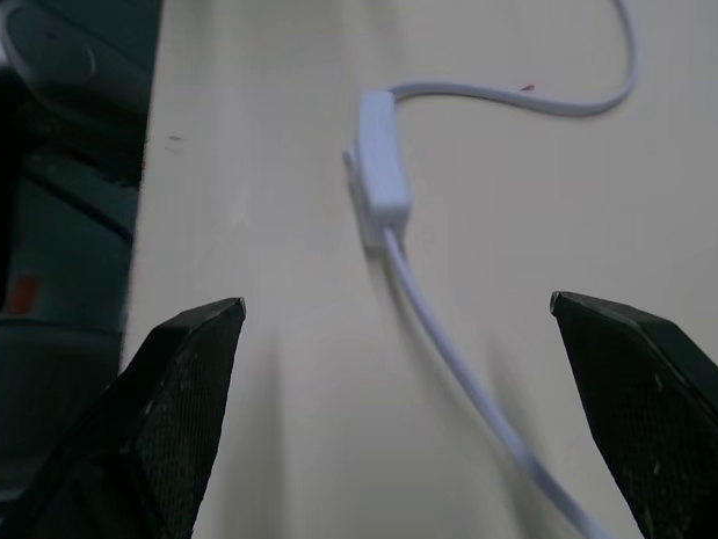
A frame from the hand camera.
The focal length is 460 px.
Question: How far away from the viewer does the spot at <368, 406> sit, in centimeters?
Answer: Along the camera's viewing axis, the spot at <368, 406> is 14.4 centimeters out.

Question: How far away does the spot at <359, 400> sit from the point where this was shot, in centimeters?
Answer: From the lens, the spot at <359, 400> is about 14.5 centimeters away.

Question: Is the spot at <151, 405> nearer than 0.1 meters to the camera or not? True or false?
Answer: true

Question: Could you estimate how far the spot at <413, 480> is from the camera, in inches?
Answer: From where the picture was taken, the spot at <413, 480> is about 5.4 inches away.

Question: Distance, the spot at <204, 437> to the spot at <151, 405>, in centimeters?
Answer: The distance from the spot at <204, 437> to the spot at <151, 405> is 2.1 centimeters.

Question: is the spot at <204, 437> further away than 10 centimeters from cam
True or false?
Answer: false

